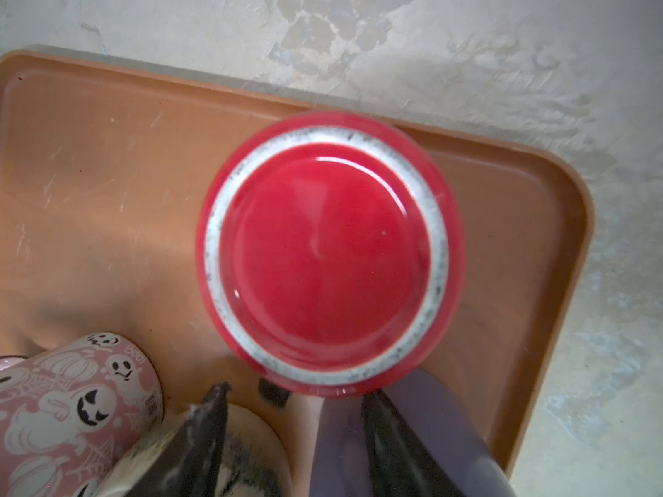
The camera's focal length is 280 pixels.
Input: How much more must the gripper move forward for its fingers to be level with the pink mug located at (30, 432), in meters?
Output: 0.014 m.
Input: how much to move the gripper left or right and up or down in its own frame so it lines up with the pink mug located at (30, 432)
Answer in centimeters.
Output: Left: 11.5 cm; down: 3.6 cm.
